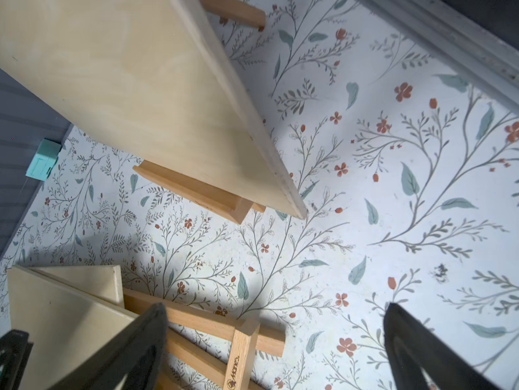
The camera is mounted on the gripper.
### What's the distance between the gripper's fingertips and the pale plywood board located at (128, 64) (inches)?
4.9 inches.

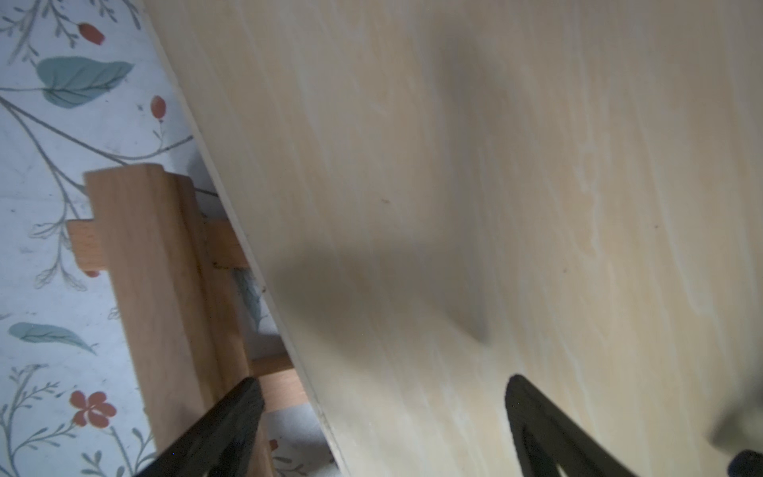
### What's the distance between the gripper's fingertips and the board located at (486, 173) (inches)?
3.3 inches.

